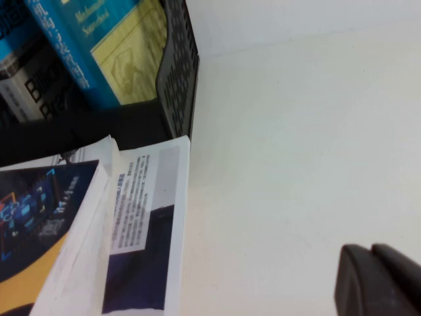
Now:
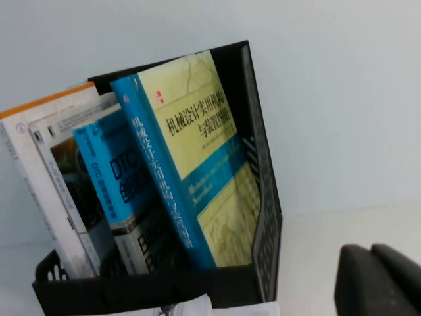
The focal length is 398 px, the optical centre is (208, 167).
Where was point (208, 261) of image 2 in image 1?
[110, 102]
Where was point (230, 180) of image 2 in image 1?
[132, 10]
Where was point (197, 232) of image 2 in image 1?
[93, 69]
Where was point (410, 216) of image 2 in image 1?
[327, 46]
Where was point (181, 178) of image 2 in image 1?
[63, 2]
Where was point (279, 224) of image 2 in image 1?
[195, 65]
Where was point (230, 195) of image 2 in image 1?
[134, 28]
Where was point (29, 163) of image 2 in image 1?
out of view
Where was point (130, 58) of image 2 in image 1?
out of view
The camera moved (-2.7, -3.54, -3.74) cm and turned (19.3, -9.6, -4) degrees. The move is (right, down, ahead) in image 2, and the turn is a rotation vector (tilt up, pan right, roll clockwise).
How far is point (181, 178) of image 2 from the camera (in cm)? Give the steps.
Same point in image 1: (63, 2)
Lens distortion: small
With the camera's turn undone = (63, 2) rotated by (-19.3, 9.6, 4) degrees = (149, 142)
Disparity in y = 142 - 178 = -36 px
Pixels from centre = 142 - 167 = -25 px
Depth = (focal length * move down - pixels from centre * move ahead) / disparity = (398 * (-3.54) - (-25) * (-3.74)) / (-36) = (-1408.92 - 93.5) / (-36) = -1502.42 / (-36) = 41.7 cm
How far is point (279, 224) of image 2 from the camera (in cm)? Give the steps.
Same point in image 1: (195, 65)
Lens distortion: small
With the camera's turn undone = (195, 65) rotated by (-19.3, 9.6, 4) degrees = (264, 203)
Disparity in y = 203 - 224 = -21 px
Pixels from centre = 203 - 167 = 36 px
Depth = (focal length * move down - pixels from centre * move ahead) / disparity = (398 * (-3.54) - 36 * (-3.74)) / (-21) = (-1408.92 - (-134.64)) / (-21) = -1274.28 / (-21) = 60.7 cm
